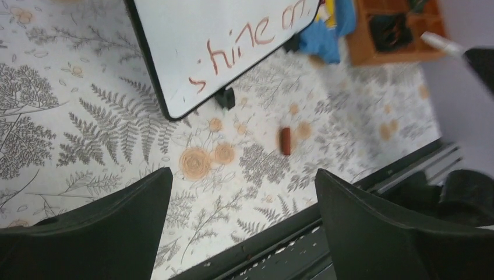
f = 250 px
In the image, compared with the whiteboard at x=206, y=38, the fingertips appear lower.
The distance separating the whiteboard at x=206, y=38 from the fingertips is 0.154 metres.
